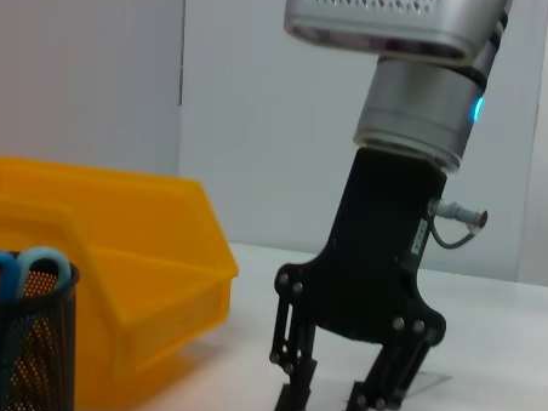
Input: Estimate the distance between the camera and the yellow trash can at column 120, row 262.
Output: 0.541 meters
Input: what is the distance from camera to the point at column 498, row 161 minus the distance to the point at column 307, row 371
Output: 0.384 meters
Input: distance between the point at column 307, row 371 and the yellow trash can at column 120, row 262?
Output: 0.208 meters
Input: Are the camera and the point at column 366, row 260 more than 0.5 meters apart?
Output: no
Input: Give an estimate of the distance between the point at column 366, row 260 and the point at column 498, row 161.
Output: 0.467 meters
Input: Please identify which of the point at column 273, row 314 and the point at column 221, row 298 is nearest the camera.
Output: the point at column 221, row 298
